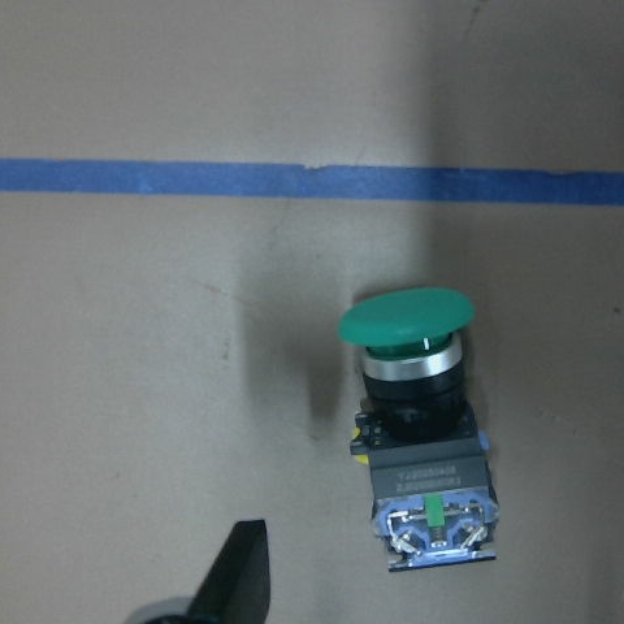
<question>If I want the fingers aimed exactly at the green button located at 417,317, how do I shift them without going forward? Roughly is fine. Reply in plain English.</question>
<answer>The end effector points straight at the green button located at 417,317 after shifting 0.01 m left and 0.06 m up.</answer>
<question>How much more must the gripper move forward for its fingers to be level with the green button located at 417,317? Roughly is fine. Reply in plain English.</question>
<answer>Measured along the approach axis, the fingertips are short of the green button located at 417,317 by 0.01 m.</answer>
